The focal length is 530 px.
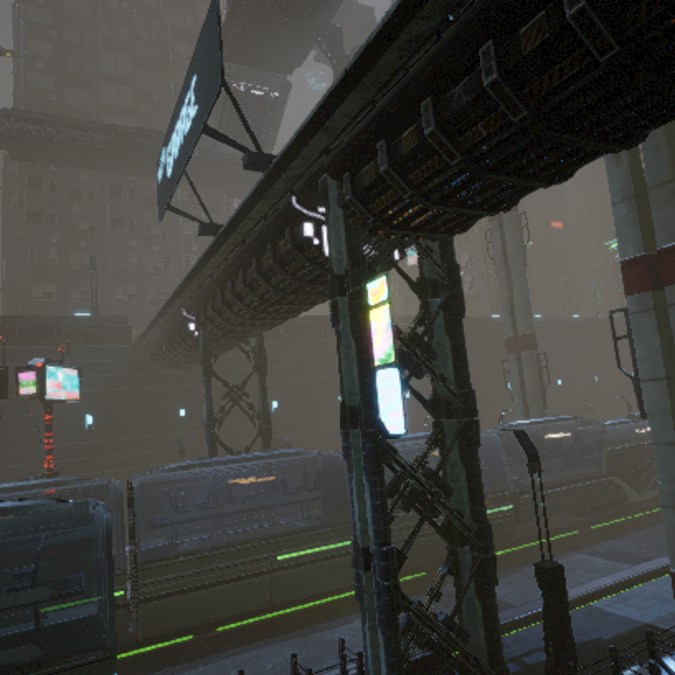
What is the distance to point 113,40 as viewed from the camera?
1864 inches

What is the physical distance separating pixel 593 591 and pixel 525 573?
4.75 meters

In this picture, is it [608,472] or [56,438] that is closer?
[608,472]

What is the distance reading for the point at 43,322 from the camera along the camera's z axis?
3298 cm

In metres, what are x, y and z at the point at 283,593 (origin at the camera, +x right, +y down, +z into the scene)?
(-1.96, 9.20, 18.93)

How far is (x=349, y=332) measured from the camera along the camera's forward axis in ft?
39.2

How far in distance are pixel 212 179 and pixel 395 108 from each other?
37526 mm

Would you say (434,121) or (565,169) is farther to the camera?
(565,169)

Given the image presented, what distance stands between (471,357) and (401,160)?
132 feet

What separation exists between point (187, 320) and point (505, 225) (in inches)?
845

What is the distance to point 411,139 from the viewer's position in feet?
29.0

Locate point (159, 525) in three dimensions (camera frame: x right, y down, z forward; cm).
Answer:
(-615, 649, 1816)

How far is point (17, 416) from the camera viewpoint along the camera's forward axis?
31.2 metres

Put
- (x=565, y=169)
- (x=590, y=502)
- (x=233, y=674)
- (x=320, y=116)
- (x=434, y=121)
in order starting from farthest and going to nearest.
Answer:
1. (x=590, y=502)
2. (x=233, y=674)
3. (x=320, y=116)
4. (x=565, y=169)
5. (x=434, y=121)

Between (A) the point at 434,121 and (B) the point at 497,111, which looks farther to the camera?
(A) the point at 434,121

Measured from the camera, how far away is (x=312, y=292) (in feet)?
53.0

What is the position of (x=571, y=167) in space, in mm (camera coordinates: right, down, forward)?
(3903, -2830, 8829)

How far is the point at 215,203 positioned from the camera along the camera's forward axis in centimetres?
5104

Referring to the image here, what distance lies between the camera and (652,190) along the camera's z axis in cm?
1520

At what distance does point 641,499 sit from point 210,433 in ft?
75.3

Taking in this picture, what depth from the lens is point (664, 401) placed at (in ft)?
49.2

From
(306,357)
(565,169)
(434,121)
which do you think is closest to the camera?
(434,121)

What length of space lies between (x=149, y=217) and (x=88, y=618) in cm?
4073
